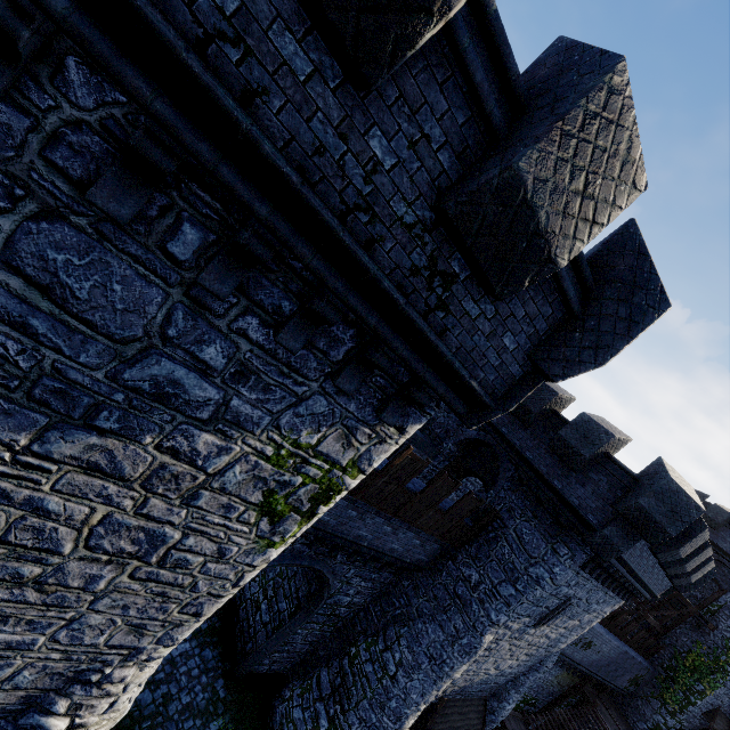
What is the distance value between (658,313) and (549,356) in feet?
4.86

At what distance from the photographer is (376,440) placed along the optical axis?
5773 millimetres

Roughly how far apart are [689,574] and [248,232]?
69.0 ft

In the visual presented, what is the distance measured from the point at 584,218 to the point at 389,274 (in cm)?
202

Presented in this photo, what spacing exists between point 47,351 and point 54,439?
1099 mm

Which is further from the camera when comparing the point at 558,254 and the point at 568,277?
the point at 568,277

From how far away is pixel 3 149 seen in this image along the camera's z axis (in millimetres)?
2729

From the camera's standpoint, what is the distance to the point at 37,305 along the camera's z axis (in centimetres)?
330

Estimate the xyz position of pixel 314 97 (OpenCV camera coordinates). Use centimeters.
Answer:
(-39, -206, 281)

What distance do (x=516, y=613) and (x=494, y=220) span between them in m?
14.3

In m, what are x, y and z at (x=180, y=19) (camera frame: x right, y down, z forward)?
(-1.19, -2.23, 2.36)

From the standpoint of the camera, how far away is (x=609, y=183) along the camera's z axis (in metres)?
3.54

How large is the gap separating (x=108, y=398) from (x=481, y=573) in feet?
46.1

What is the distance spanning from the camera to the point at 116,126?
2.87 m

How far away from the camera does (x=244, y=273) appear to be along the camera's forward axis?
12.0ft

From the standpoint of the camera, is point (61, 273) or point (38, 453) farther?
point (38, 453)

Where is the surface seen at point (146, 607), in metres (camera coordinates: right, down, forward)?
(-3.54, 3.93, 5.91)

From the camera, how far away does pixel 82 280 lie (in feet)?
10.9

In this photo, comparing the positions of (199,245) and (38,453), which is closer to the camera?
(199,245)

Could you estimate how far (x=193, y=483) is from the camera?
16.2ft

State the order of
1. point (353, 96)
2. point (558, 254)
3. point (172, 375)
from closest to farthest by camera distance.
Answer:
point (353, 96) < point (558, 254) < point (172, 375)

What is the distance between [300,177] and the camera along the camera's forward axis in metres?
3.03

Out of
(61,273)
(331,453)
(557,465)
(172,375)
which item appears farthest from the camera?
(557,465)
